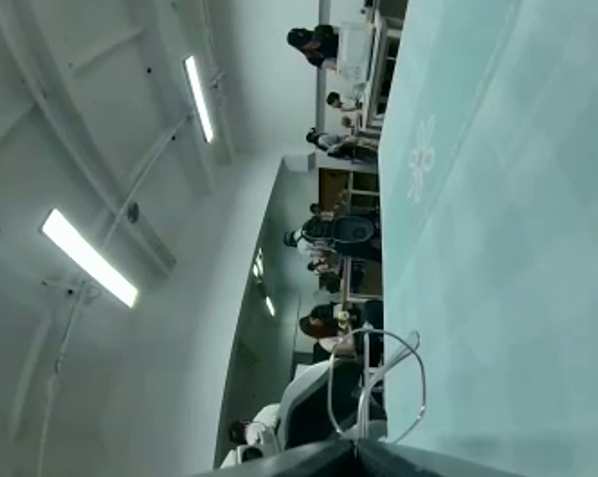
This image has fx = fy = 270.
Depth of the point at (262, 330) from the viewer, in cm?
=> Roughly 507.8 cm from the viewpoint.
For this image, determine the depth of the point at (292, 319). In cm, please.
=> Its depth is about 511.4 cm.
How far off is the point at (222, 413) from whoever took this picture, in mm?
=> Around 2914 mm.
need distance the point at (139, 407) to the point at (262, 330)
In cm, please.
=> About 263.0 cm, straight-line.
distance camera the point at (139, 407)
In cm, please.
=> Looks like 283.8 cm.
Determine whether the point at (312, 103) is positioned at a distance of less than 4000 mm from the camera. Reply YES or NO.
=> NO
